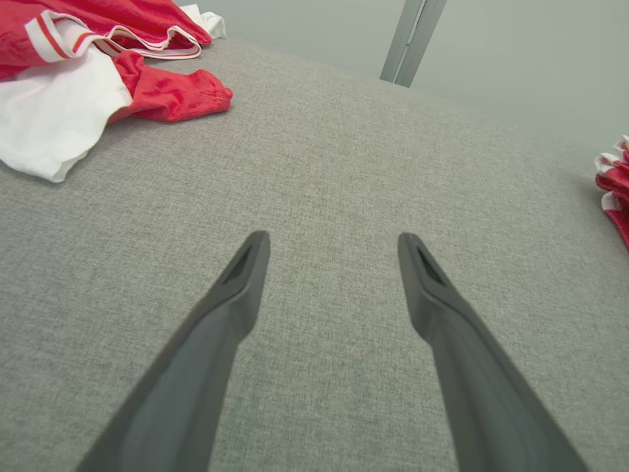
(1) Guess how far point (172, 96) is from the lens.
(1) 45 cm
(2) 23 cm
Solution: 2
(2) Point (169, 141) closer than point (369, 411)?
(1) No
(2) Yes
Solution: 1
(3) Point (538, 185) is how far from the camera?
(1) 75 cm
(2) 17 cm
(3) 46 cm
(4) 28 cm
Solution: 4
